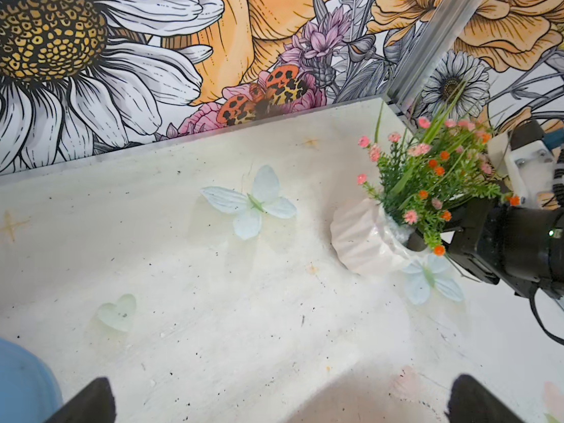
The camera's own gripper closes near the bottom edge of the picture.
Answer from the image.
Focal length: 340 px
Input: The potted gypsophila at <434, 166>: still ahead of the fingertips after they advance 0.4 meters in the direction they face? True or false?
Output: false
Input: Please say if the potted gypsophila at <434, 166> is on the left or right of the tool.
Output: right
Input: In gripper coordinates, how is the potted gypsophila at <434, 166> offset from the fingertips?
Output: right 0.140 meters, down 0.028 meters, forward 0.242 meters
